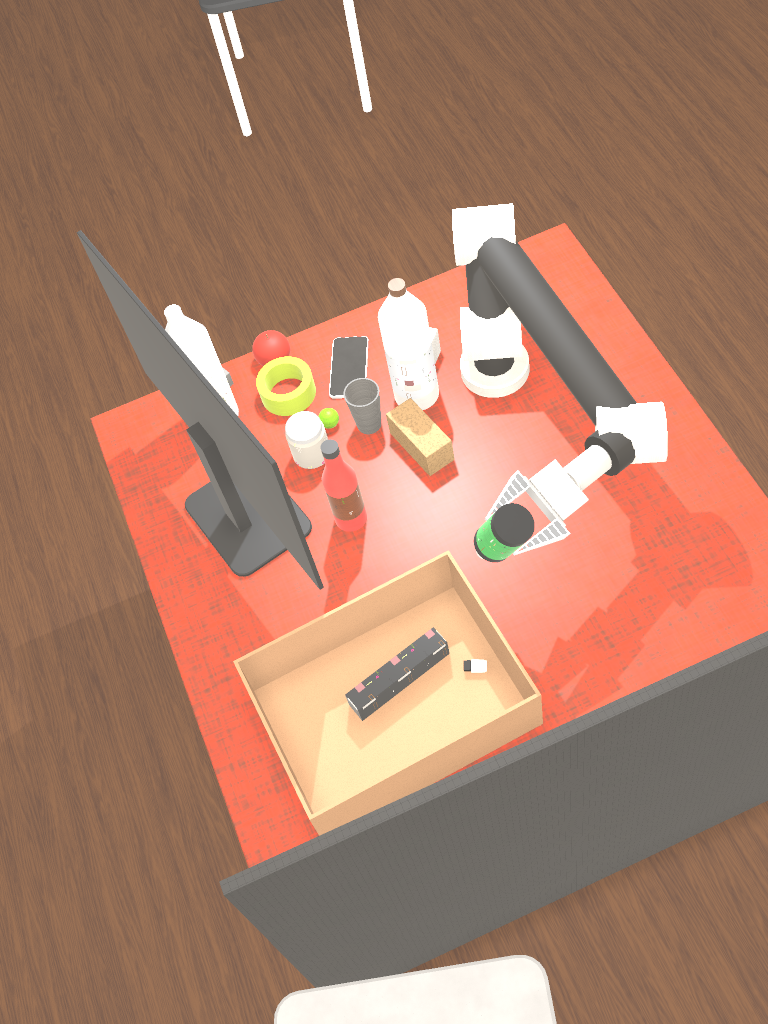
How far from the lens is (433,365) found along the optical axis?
2237 mm

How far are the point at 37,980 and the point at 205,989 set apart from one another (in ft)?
1.163

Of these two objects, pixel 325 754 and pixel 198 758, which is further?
pixel 198 758

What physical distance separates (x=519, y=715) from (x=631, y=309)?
5.212ft

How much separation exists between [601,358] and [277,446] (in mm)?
653

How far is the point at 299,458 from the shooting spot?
2.239 meters

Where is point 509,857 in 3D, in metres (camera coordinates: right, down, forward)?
(0.211, 0.580, 2.004)

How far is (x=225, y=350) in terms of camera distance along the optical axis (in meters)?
3.250

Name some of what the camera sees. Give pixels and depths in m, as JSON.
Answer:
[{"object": "phone", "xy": [347, 363], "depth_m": 2.381}, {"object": "bottle", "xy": [342, 489], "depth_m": 2.065}]

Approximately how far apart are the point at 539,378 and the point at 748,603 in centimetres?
59.9

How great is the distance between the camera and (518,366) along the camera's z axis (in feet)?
7.497

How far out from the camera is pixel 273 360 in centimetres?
235.9

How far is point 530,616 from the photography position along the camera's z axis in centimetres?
204.5

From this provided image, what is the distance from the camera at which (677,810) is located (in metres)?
2.200

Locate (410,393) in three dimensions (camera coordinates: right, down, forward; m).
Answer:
(0.050, -0.224, 2.258)

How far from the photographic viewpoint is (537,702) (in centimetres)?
185.8

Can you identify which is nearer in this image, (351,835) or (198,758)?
(351,835)
